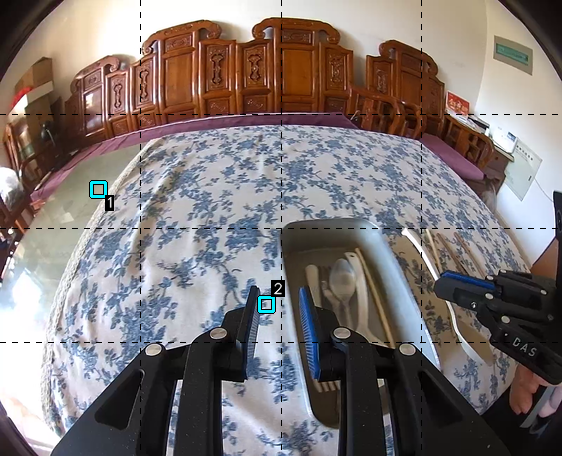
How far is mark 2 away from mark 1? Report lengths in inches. 19.8 inches
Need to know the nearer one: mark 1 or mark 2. mark 2
